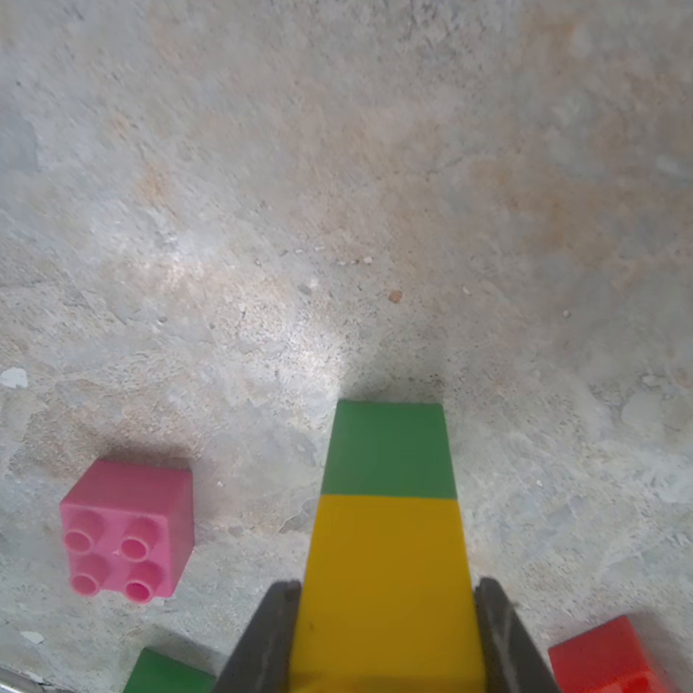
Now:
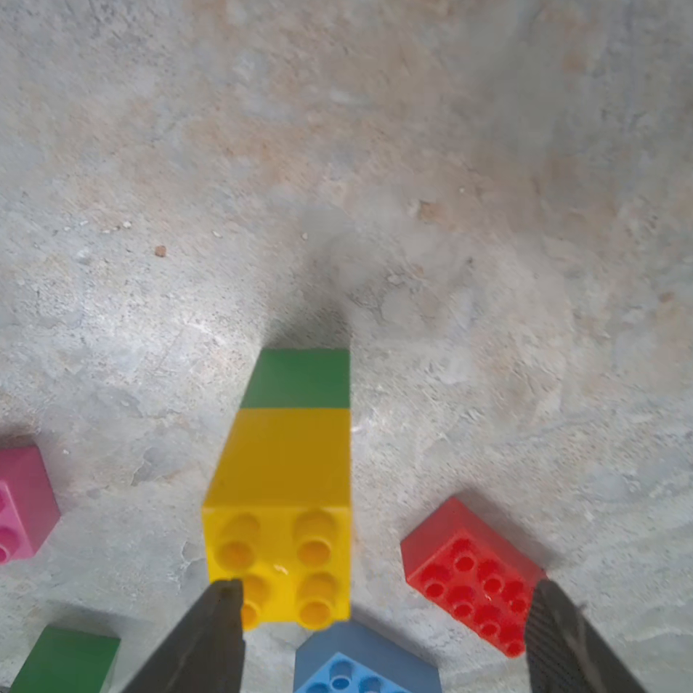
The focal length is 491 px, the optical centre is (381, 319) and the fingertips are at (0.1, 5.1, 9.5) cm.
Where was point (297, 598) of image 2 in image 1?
out of view
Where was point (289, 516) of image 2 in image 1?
out of view
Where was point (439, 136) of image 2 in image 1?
out of view
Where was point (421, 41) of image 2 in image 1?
out of view
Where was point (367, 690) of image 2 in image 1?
out of view
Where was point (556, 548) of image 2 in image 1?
out of view
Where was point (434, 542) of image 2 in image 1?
[602, 671]
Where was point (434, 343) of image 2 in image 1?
[667, 457]
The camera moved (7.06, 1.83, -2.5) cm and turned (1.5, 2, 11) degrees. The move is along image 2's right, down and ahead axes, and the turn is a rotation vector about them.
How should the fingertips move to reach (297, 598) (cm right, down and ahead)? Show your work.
Match in image 1: out of view, so can't triangulate
Estimated depth: about 11.0 cm
Right of the camera: about -1.9 cm
Down from the camera: about 5.8 cm
Offset = (right, down, depth) - fingertips = (-1.9, 5.8, 11.0) - (0.1, 5.1, 9.5) = (-2.0, 0.7, 1.5) cm
Between the fingers? maybe
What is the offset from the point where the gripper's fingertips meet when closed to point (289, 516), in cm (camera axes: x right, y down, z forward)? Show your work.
Match in image 1: out of view, so can't triangulate
Estimated depth: about 10.4 cm
Right of the camera: about -1.9 cm
Down from the camera: about 3.9 cm
Offset = (right, down, depth) - fingertips = (-1.9, 3.9, 10.4) - (0.1, 5.1, 9.5) = (-2.0, -1.2, 0.9) cm
Between the fingers? maybe
